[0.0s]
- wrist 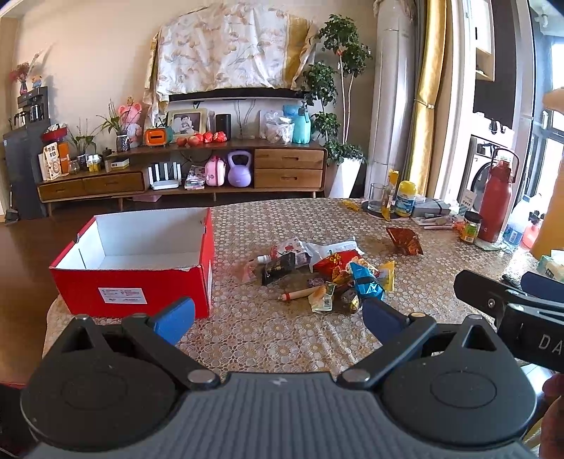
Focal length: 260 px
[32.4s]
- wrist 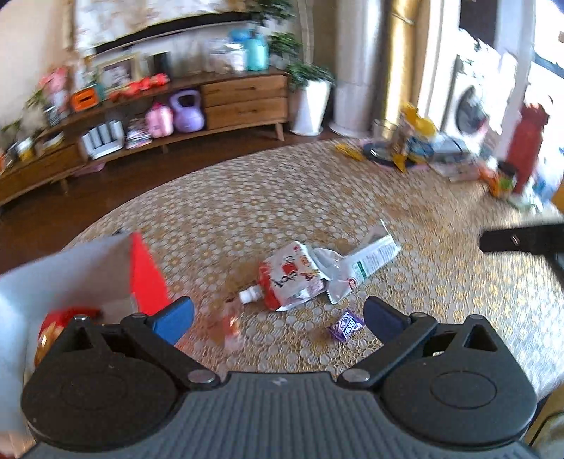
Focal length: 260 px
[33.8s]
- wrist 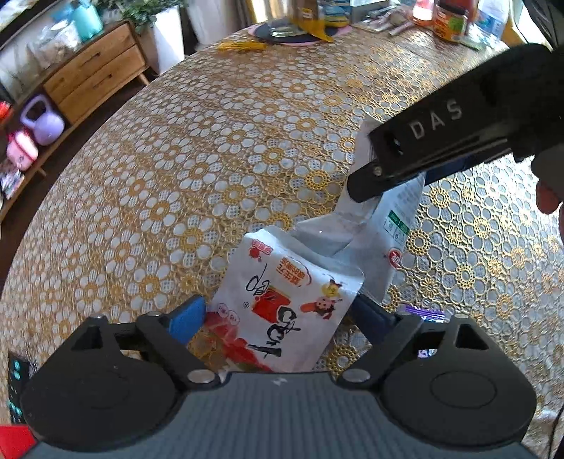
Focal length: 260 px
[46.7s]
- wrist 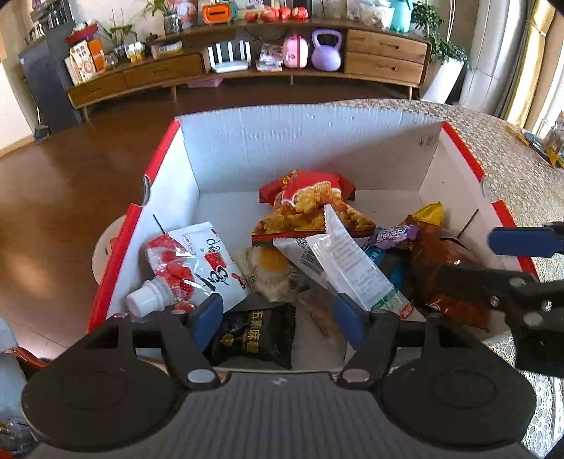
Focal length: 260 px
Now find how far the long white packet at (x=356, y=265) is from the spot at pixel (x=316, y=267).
Straight line: 0.035 m.
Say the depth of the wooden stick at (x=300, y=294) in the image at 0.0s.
0.455 m from the camera.
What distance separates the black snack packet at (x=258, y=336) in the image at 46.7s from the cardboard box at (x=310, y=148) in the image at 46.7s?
Estimated: 0.184 m.
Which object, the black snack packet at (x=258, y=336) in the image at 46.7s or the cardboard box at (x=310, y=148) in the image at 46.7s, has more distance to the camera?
My answer is the cardboard box.
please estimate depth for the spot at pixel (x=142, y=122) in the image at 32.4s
That's 1.395 m.
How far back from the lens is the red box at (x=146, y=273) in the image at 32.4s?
Looks like 0.257 m.
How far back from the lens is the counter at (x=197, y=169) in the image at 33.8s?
Close to 0.223 m.
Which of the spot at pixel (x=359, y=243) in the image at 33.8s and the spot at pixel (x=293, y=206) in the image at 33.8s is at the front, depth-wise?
The spot at pixel (x=359, y=243) in the image at 33.8s is closest.
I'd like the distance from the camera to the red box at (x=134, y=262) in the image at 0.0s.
Depth: 0.523 m.
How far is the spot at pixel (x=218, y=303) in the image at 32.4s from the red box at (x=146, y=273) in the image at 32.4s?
Roughly 0.100 m in a straight line.
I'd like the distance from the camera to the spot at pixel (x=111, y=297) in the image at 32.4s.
About 0.301 m from the camera.
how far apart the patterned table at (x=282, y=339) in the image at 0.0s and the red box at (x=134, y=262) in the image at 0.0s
Close to 0.371 m.
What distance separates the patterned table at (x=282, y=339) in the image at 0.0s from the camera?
The patterned table at (x=282, y=339) in the image at 0.0s sits about 0.376 m away.
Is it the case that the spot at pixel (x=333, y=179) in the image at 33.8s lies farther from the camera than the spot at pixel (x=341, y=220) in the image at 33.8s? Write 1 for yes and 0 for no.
1
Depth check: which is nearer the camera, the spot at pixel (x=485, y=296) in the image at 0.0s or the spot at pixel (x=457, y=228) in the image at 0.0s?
I'd say the spot at pixel (x=485, y=296) in the image at 0.0s.
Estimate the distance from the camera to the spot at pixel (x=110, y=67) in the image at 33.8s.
Close to 0.899 m.
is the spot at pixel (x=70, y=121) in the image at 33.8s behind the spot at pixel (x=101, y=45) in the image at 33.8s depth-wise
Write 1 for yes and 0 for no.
1
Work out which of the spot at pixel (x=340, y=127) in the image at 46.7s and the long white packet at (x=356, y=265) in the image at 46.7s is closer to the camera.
The long white packet at (x=356, y=265) in the image at 46.7s is nearer the lens.
